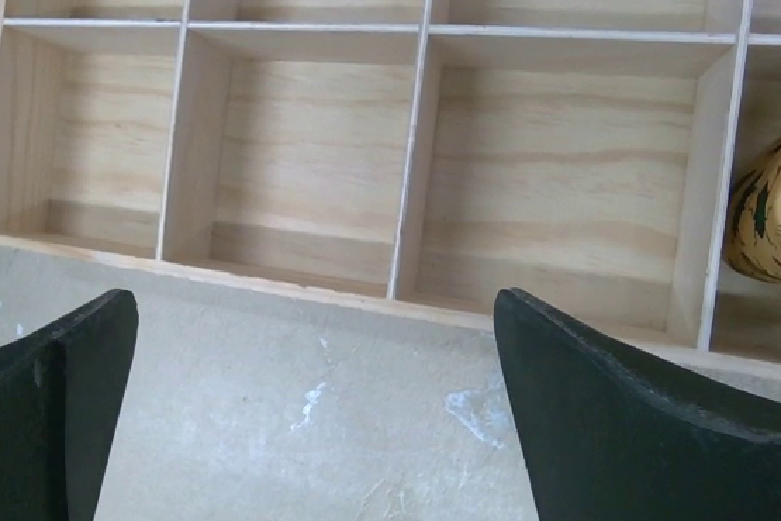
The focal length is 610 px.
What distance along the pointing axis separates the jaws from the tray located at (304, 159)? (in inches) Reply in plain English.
Roughly 5.5 inches ahead of the tips.
